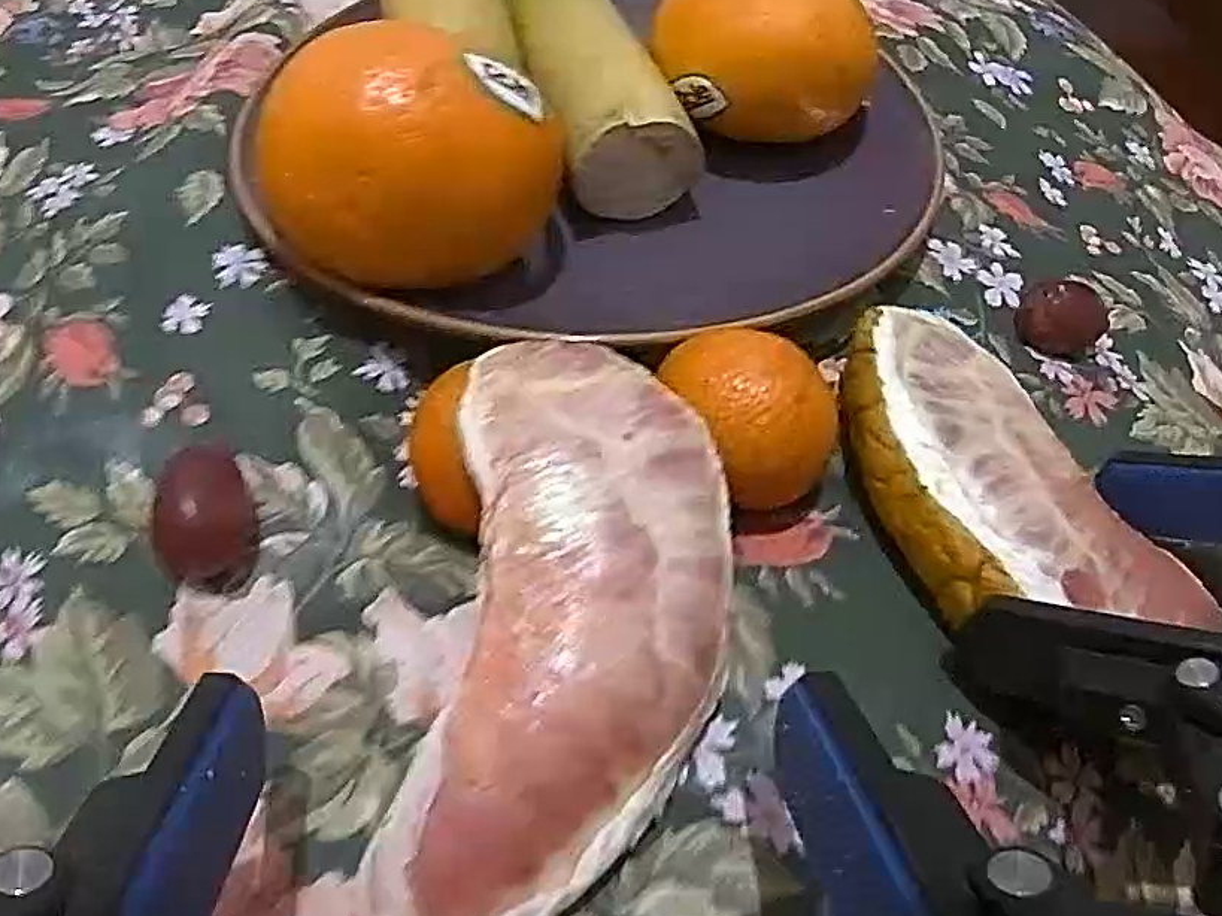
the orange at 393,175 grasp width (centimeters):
6
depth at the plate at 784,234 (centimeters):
22
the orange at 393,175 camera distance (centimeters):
17
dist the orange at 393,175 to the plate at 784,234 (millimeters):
102
